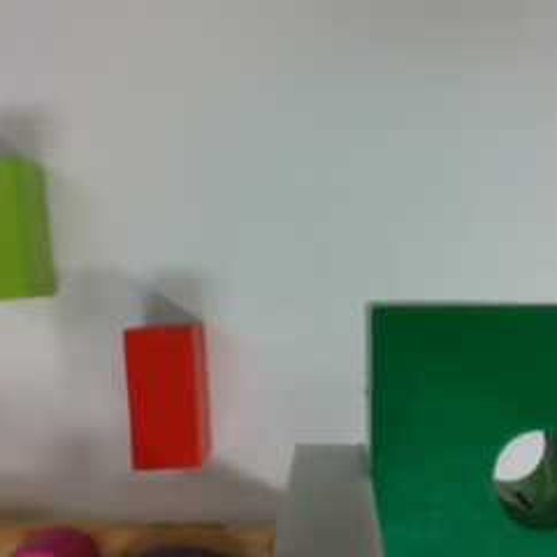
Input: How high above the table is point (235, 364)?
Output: 0 millimeters
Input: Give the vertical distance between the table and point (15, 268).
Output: 29 millimeters
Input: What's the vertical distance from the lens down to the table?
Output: 326 millimeters
